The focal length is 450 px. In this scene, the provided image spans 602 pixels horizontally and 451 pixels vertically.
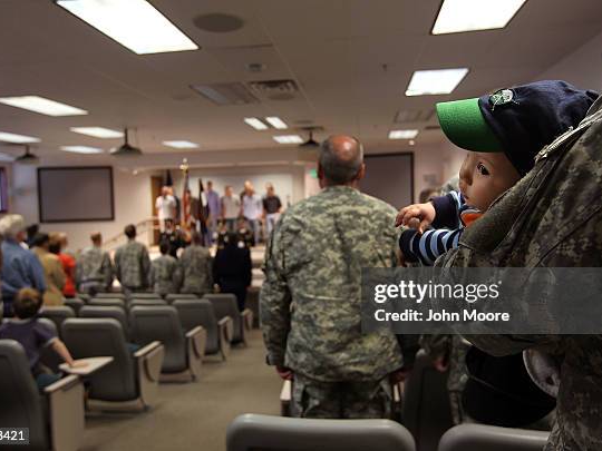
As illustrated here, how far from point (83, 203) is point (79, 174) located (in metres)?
0.89

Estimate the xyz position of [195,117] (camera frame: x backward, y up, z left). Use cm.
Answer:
(-740, 178, 173)

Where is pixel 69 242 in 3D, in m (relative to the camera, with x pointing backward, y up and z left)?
(-13.85, -0.52, 7.13)

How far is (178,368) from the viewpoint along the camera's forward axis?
4.34m

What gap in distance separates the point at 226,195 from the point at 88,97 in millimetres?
6373

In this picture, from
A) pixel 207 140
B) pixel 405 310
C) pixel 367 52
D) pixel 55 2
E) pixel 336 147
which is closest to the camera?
pixel 405 310

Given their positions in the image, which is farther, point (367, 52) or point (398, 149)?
point (398, 149)

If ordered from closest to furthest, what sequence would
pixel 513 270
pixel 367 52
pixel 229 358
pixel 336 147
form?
1. pixel 513 270
2. pixel 336 147
3. pixel 367 52
4. pixel 229 358

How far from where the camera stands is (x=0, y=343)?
7.45 feet

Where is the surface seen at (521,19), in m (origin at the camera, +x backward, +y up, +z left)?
(-3.53, 1.61, -1.72)

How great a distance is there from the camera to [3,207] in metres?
13.2

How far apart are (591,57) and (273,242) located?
3820 mm

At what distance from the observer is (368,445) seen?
1014 millimetres

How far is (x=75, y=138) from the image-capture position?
30.1ft

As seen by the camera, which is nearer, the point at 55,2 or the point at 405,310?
the point at 405,310

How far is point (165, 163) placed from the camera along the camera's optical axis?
11.9m

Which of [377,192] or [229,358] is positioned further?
[377,192]

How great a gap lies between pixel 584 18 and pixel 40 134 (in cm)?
866

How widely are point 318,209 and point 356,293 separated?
14.0 inches

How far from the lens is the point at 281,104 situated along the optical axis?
6.48 metres

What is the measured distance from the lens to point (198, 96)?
589cm

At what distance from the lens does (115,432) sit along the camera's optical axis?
3.40 meters

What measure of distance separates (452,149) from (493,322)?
9.85 metres
